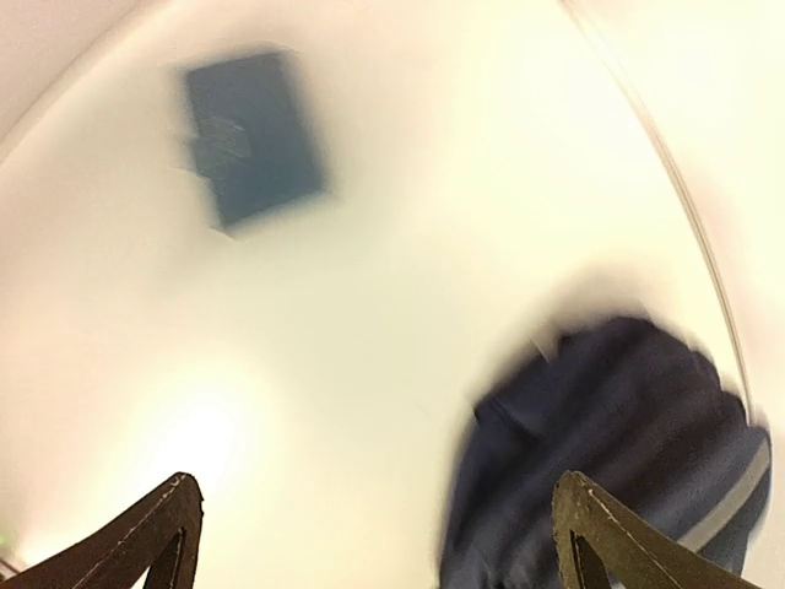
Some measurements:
remaining TCP advance to the bag at pixel (626, 442) ... 11.3 cm
fingertip-to-bag at pixel (626, 442) lateral offset ... 17.1 cm to the right
